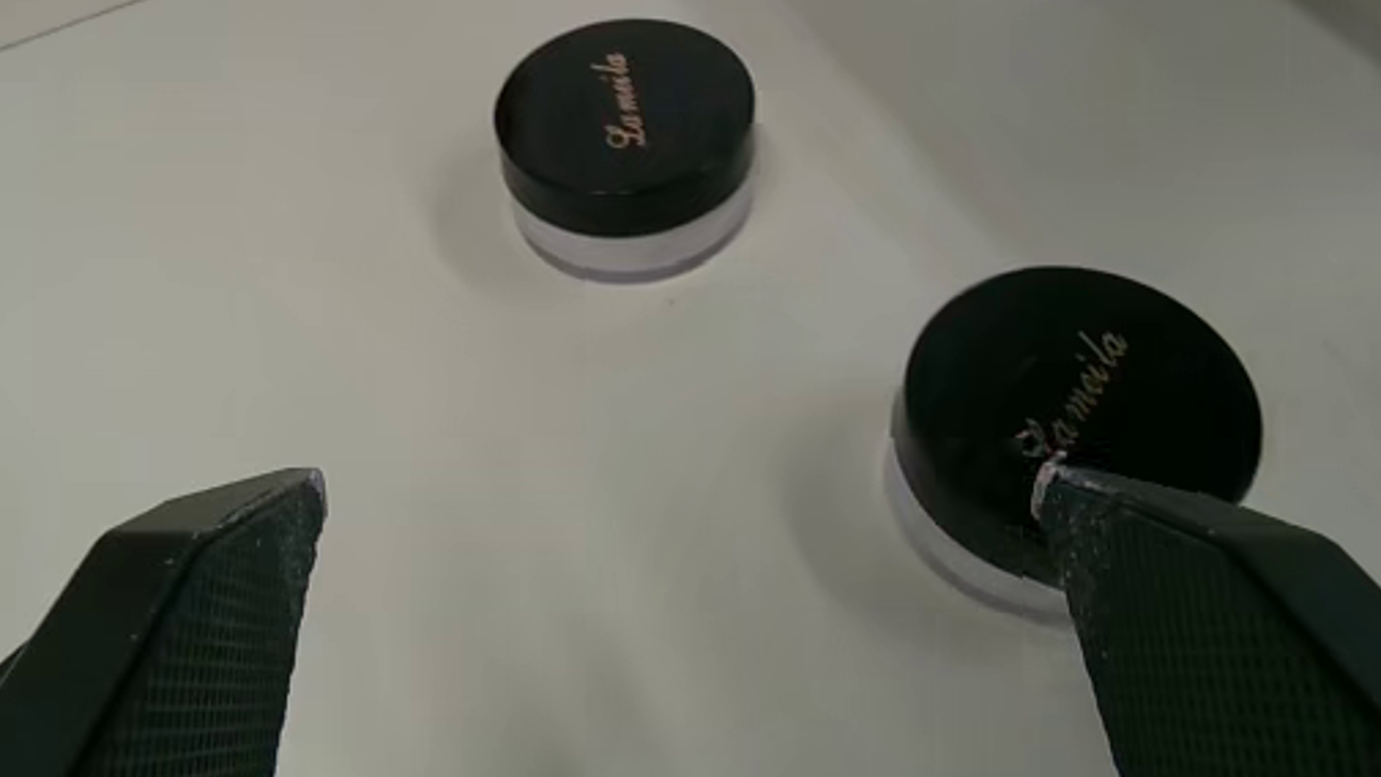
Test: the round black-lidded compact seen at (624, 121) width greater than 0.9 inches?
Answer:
Yes.
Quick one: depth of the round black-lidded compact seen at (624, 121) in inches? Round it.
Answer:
Depth: 8 inches.
